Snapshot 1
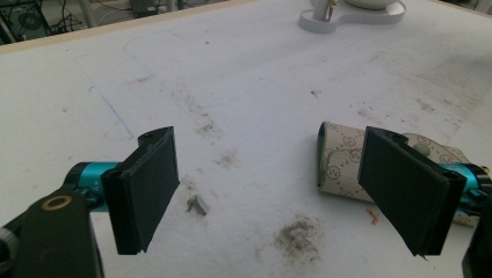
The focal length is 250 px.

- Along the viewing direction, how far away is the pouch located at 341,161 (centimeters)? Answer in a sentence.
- Along the camera's viewing axis, the pouch located at 341,161 is 16.0 centimetres out.
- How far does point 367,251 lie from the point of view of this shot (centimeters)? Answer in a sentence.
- The z-distance from the camera to point 367,251 is 14.9 centimetres.
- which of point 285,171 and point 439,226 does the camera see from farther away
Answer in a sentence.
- Between point 285,171 and point 439,226, the object deeper in the scene is point 285,171.
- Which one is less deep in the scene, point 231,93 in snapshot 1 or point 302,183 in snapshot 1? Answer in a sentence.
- Looking at point 231,93 in snapshot 1 and point 302,183 in snapshot 1, the camera sits closer to point 302,183 in snapshot 1.
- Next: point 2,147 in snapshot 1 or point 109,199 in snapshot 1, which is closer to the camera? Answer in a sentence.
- Between point 2,147 in snapshot 1 and point 109,199 in snapshot 1, the one closer to the camera is point 109,199 in snapshot 1.
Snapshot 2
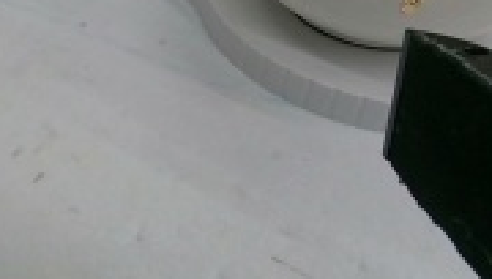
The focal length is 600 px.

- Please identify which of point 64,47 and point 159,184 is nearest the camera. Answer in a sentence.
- Checking point 64,47 against point 159,184, the one with less depth is point 159,184.
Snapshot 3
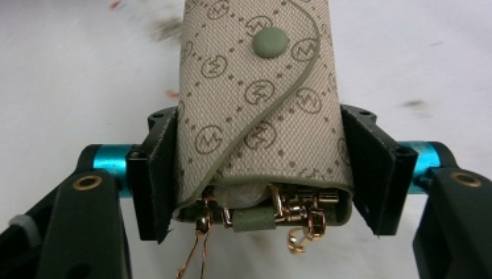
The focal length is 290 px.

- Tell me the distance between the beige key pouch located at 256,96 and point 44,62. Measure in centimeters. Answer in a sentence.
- The distance from the beige key pouch located at 256,96 to point 44,62 is 16.1 centimetres.
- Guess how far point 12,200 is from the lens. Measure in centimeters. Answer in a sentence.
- In camera coordinates, point 12,200 has a depth of 13.0 centimetres.
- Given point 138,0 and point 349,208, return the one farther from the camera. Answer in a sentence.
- Given point 138,0 and point 349,208, the farther one from the lens is point 138,0.
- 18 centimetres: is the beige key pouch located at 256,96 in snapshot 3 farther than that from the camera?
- No.
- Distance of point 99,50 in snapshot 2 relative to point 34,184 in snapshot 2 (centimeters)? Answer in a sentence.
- In the real scene, point 34,184 in snapshot 2 and point 99,50 in snapshot 2 are separated by 7.4 centimetres, point to point.
